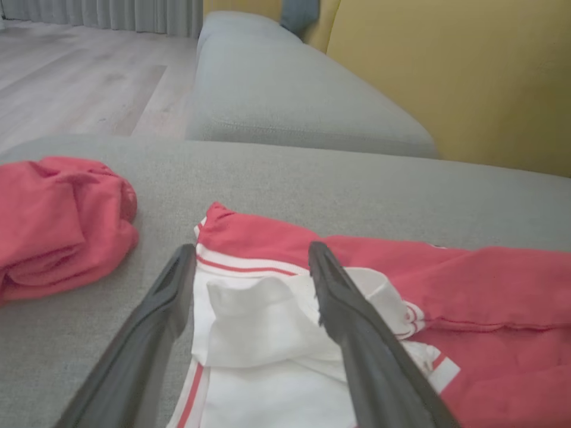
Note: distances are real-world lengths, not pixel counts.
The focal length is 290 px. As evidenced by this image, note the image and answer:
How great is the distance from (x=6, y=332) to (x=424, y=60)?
98.6cm

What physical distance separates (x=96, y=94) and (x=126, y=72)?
0.459m

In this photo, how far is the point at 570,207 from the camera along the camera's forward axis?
1.391ft

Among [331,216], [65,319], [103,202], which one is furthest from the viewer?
[331,216]

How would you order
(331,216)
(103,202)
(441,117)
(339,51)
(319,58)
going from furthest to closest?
(339,51), (319,58), (441,117), (331,216), (103,202)

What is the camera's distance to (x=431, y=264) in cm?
23.3

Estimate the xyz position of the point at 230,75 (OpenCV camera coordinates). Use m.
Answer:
(-0.140, -0.351, 0.737)

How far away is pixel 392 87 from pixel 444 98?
235 millimetres

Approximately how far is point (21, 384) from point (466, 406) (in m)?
0.244

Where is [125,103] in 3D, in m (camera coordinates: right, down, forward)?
(-0.801, -0.560, 1.386)

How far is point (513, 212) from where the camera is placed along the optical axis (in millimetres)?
370

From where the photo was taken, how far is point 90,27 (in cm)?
284.4

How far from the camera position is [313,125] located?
608mm

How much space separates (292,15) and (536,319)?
6.303 ft

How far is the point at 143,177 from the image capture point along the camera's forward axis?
11.45 inches

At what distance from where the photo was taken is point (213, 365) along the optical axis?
156 mm

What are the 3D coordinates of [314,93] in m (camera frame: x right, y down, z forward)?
(0.066, -0.279, 0.696)

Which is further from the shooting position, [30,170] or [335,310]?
[30,170]

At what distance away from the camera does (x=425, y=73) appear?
81.3 centimetres

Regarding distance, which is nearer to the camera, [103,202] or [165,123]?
[103,202]

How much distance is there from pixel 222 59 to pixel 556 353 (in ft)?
3.167

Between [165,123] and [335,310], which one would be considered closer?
[335,310]

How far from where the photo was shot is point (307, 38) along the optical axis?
5.695 feet
